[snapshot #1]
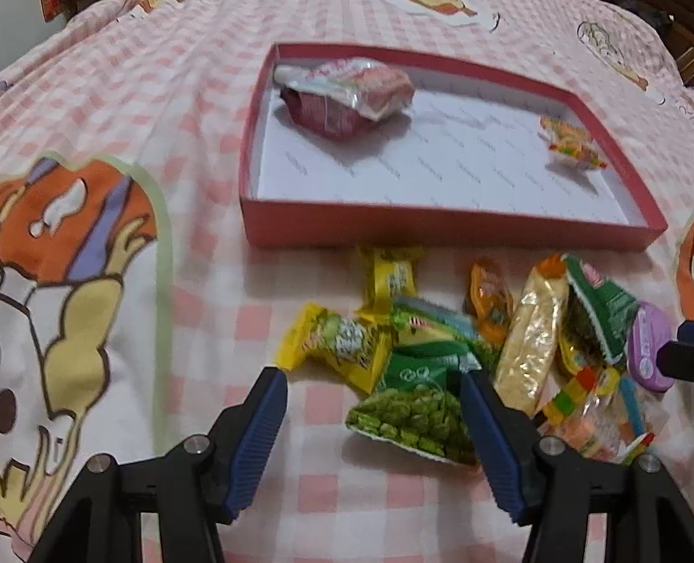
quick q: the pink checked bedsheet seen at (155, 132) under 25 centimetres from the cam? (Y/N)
Y
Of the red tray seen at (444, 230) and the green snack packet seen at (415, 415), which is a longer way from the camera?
the red tray
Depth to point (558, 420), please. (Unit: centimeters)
approximately 12.6 centimetres
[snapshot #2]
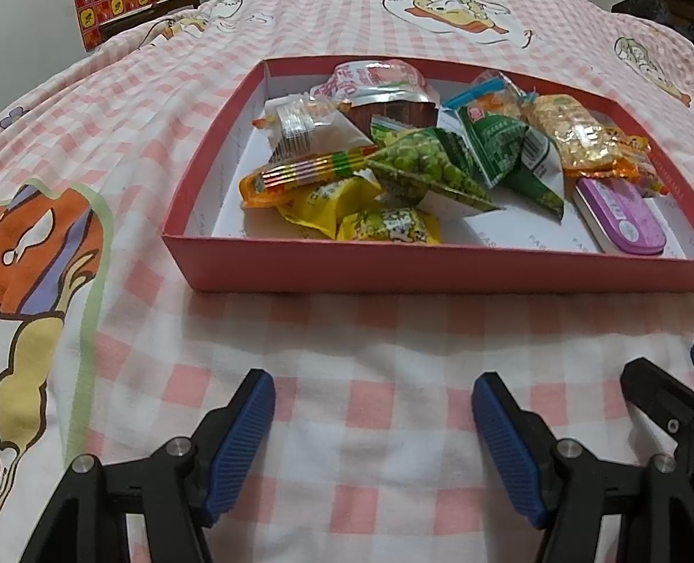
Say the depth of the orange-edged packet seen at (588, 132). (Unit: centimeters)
approximately 16.0 centimetres
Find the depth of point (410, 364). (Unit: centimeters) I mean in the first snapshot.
approximately 12.9 centimetres
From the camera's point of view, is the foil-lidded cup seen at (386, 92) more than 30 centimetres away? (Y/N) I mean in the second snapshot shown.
N
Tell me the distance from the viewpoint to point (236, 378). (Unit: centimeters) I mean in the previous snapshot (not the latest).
approximately 13.8 centimetres
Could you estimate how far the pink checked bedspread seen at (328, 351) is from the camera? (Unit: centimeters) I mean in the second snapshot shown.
approximately 12.3 centimetres
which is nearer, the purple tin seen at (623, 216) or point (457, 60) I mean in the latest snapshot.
the purple tin seen at (623, 216)
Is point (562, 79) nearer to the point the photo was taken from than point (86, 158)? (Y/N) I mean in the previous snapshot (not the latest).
N
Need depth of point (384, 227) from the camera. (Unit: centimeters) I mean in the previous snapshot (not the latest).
approximately 15.9 centimetres
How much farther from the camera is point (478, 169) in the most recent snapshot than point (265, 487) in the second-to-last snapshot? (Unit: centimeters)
4.6 centimetres
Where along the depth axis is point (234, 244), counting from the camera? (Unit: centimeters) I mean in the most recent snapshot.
approximately 10.8 centimetres
